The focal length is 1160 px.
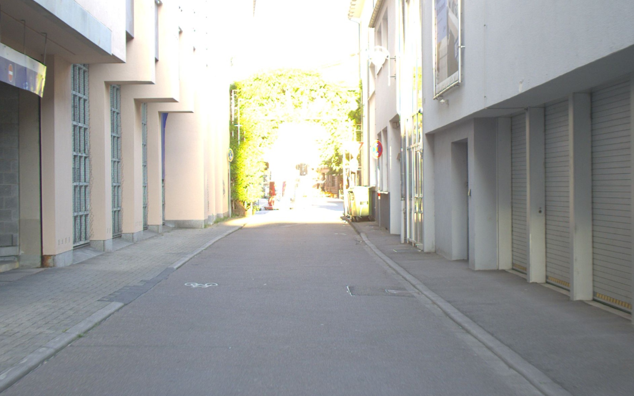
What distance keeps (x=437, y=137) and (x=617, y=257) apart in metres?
11.6

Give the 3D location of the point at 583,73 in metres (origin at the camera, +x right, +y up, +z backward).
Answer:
(2.77, 1.28, -12.02)

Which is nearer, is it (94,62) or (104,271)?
(104,271)

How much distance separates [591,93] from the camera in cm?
1436

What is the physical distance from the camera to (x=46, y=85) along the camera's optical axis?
16.0 meters

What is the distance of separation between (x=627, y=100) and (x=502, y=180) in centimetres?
602

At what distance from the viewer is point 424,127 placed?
27827mm

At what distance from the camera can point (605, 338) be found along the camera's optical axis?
11124mm

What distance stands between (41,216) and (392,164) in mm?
22874

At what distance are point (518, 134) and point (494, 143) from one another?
429 millimetres

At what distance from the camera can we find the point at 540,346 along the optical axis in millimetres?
10858

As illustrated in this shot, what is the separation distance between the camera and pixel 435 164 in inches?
999

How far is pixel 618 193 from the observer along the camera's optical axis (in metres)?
14.0

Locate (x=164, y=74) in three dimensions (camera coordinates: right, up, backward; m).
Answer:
(-3.30, 2.66, -25.02)

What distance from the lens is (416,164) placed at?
95.3 ft

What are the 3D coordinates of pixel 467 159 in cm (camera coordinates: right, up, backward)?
(294, 75, -2256)

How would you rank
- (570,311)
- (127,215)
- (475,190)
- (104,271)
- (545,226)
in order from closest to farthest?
(570,311) → (545,226) → (104,271) → (475,190) → (127,215)

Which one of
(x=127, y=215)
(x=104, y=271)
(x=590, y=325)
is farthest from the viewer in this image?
(x=127, y=215)

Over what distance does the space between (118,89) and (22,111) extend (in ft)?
18.8

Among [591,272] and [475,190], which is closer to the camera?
[591,272]

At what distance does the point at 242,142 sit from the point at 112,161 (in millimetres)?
29634

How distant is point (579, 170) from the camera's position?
1577 centimetres

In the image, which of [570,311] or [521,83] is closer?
[570,311]
